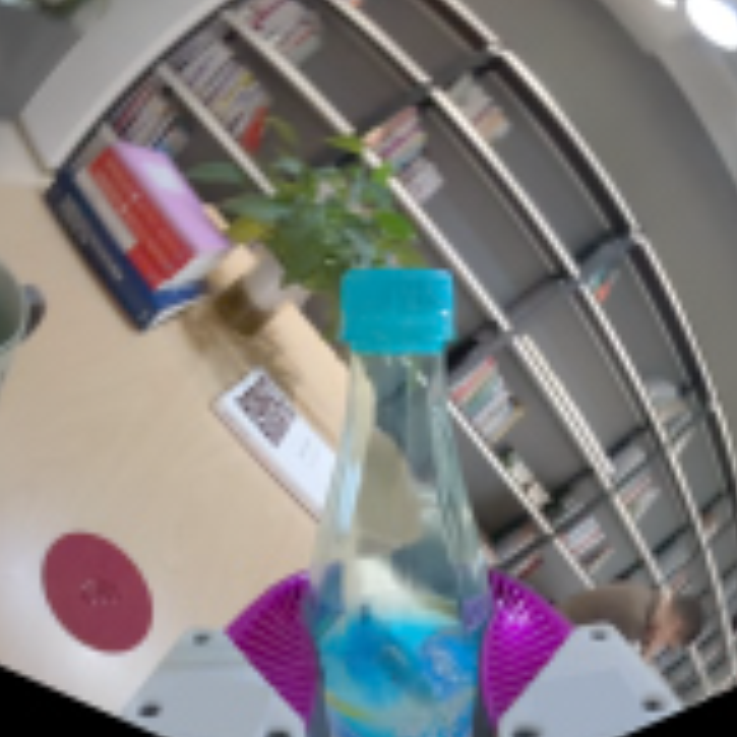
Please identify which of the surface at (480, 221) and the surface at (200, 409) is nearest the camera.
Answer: the surface at (200, 409)
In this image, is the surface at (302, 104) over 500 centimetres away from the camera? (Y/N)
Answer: N
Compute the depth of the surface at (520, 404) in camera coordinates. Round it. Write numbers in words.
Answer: two hundred sixteen centimetres
